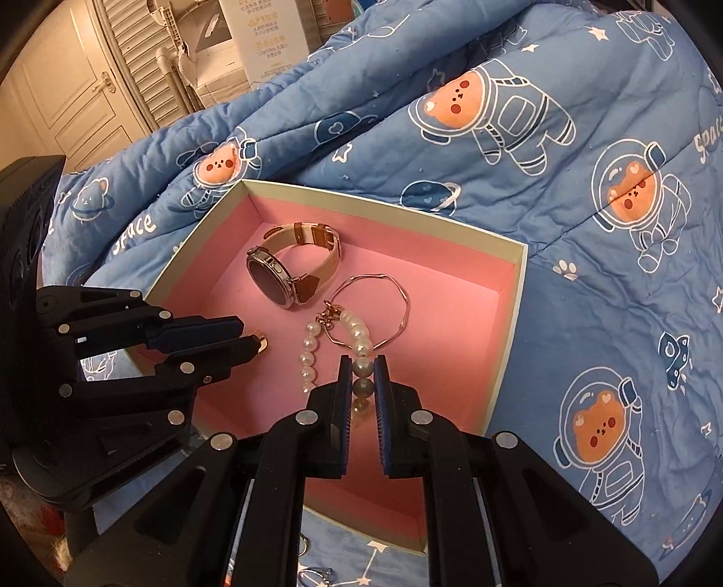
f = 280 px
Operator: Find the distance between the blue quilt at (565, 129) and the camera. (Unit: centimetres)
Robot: The camera is 11.9 centimetres from the blue quilt at (565, 129).
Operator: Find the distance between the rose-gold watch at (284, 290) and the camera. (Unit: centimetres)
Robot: The camera is 15.7 centimetres from the rose-gold watch at (284, 290).
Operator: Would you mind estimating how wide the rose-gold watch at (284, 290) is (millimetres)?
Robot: That'd be about 62 millimetres.
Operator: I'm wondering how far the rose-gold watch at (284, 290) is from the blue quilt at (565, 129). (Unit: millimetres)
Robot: Around 208 millimetres, point to point.
